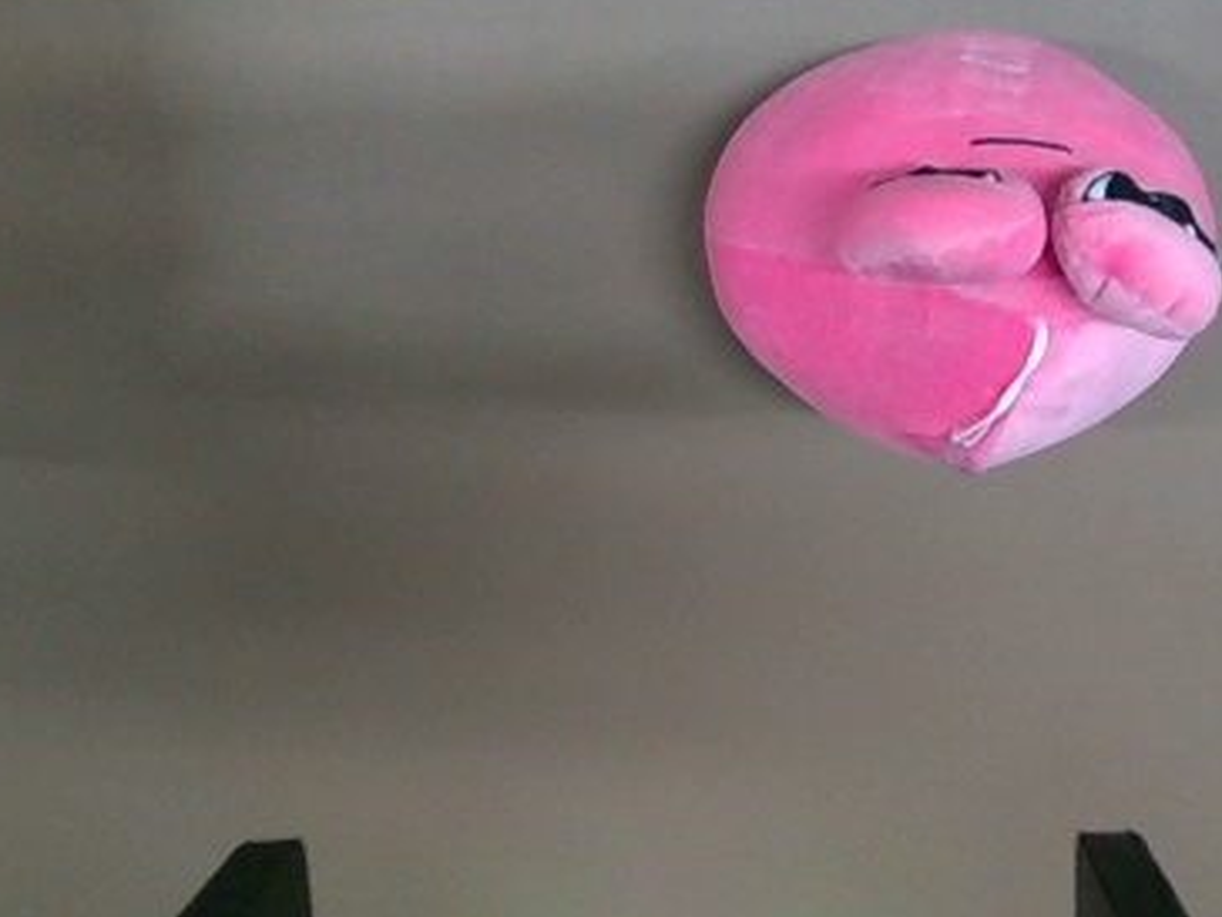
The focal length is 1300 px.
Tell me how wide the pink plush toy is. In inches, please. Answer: 6.4 in
